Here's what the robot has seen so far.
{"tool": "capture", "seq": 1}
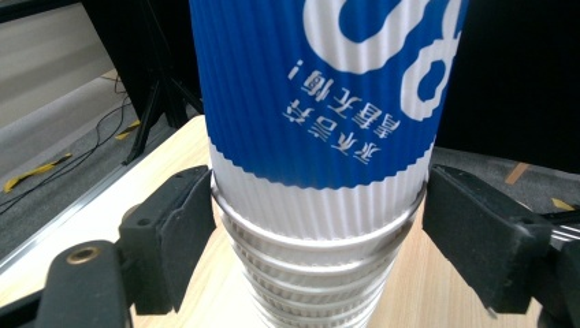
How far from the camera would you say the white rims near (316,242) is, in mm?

about 81 mm

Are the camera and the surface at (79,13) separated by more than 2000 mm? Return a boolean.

false

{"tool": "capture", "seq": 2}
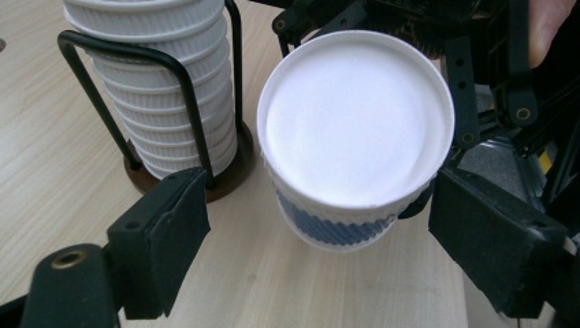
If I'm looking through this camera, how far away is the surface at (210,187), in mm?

about 229 mm

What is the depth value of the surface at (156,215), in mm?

about 71 mm

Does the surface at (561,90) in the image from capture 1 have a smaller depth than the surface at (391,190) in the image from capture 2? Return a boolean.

false

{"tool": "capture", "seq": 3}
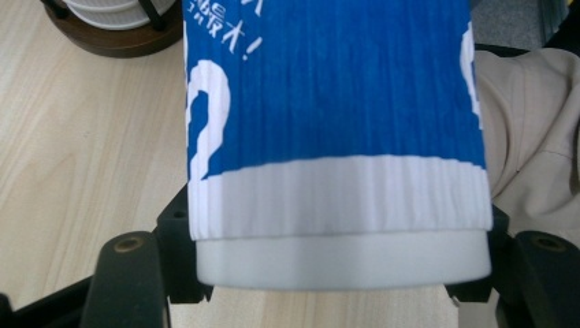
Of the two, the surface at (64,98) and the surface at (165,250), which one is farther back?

the surface at (64,98)

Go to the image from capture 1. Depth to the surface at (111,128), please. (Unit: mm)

about 1660 mm

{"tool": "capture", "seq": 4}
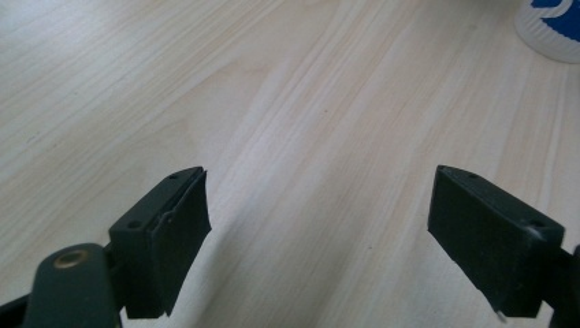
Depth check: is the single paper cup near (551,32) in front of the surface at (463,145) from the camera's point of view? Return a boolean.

false

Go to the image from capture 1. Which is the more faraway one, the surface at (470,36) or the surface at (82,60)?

the surface at (82,60)

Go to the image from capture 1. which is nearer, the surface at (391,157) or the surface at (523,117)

the surface at (391,157)

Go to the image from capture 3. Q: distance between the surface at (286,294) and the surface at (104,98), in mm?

about 166 mm

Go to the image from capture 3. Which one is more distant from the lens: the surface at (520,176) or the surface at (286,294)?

the surface at (520,176)

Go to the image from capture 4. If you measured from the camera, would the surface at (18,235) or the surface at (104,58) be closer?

the surface at (18,235)

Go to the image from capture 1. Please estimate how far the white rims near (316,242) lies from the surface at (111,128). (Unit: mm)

about 1890 mm

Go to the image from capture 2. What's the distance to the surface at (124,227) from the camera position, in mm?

about 65 mm

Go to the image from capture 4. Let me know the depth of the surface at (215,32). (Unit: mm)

about 175 mm

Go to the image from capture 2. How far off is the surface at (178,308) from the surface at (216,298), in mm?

about 24 mm

